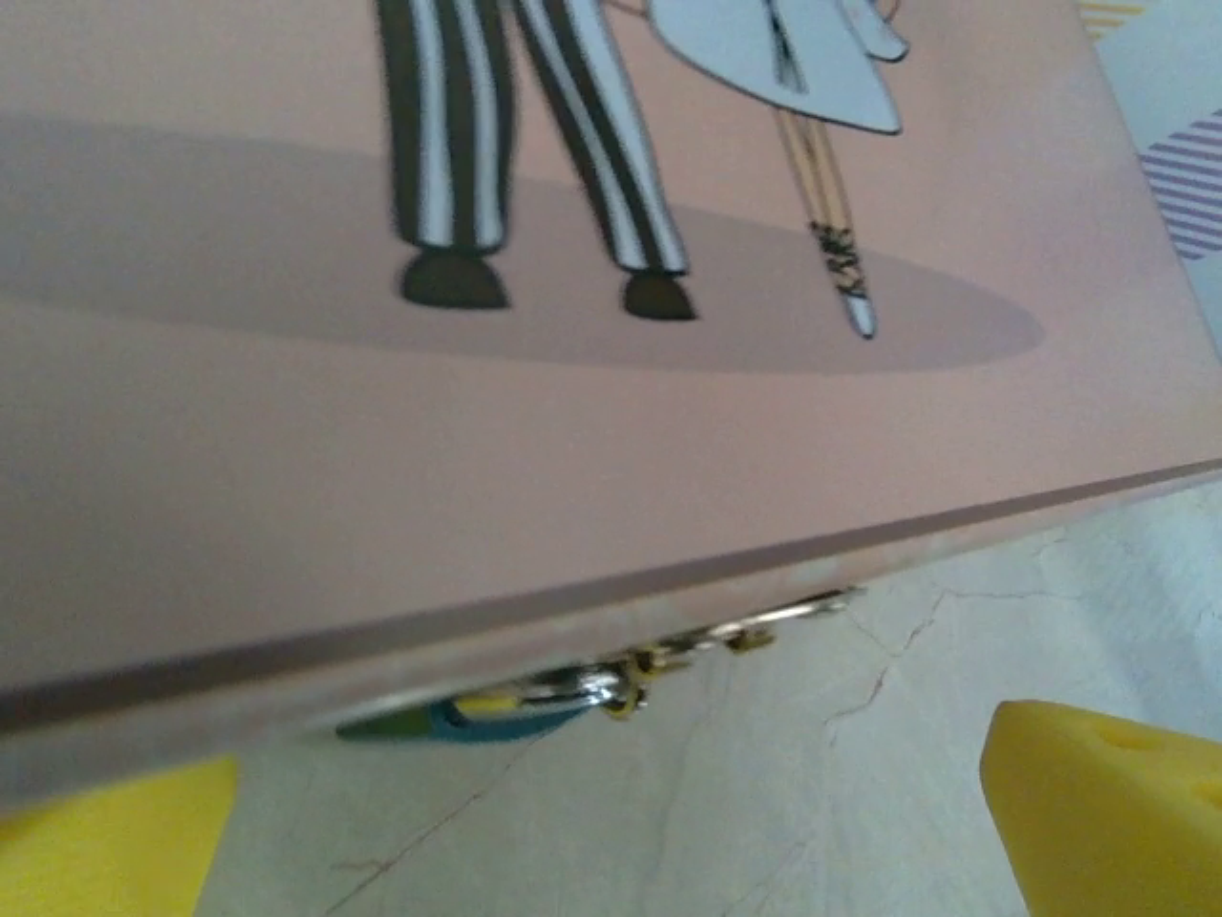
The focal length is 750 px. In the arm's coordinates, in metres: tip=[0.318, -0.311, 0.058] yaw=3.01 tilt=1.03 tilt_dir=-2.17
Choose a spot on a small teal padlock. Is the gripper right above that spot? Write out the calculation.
Small teal padlock: at (443, 723)
Spot straight below the gripper: (466, 755)
Error right in the picture ~ -0.005 m
Error up in the picture ~ 0.005 m
Picture right, in the arm's axes = (cos(yaw), sin(yaw)) = (cos(3.01), sin(3.01)) = (-0.991, 0.131)
Picture up, in the arm's axes = (-sin(yaw), cos(yaw)) = (-0.131, -0.991)
Move = error right * picture right + error up * picture up = -0.005 * (-0.991, 0.131) + 0.005 * (-0.131, -0.991) = (0.004, -0.006) m
Target = tip + move = (0.318, -0.311) + (0.004, -0.006) = (0.322, -0.317) m
Length of the move = sqrt(0.004**2 + (-0.006)**2) = 0.007 m
Lined up (within 0.02 m)? 0.007 < 0.02, so yes
